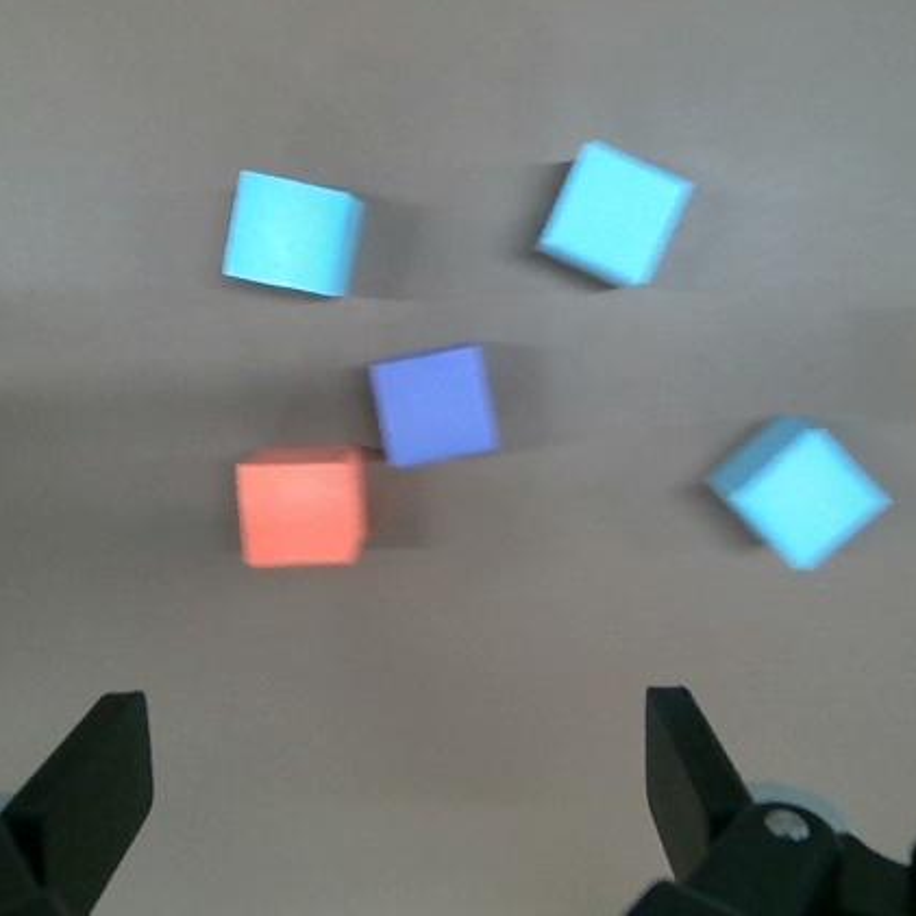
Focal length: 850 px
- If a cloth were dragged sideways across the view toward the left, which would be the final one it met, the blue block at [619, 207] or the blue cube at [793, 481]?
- the blue block
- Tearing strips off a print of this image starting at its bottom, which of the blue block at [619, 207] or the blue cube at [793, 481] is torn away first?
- the blue cube
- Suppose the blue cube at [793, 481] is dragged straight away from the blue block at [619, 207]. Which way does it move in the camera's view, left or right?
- right
